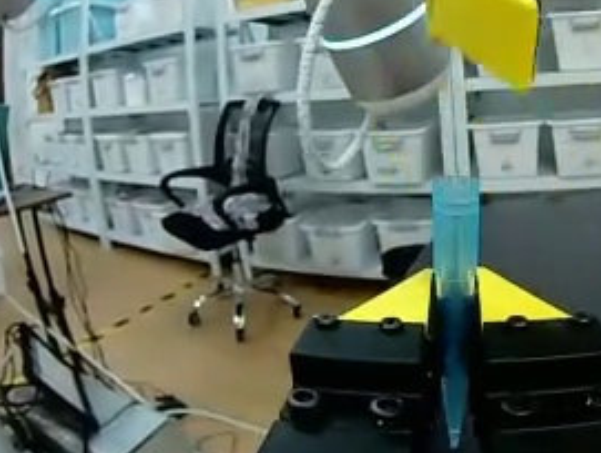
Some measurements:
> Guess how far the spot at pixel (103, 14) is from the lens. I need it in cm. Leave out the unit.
300.4
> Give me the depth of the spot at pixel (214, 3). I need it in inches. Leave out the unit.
95.2
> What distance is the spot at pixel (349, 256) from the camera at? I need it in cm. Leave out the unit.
216.5
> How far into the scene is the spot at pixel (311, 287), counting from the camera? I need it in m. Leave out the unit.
2.353
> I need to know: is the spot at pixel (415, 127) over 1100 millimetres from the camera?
Yes.
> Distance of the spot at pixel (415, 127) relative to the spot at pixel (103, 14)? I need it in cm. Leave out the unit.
251.7
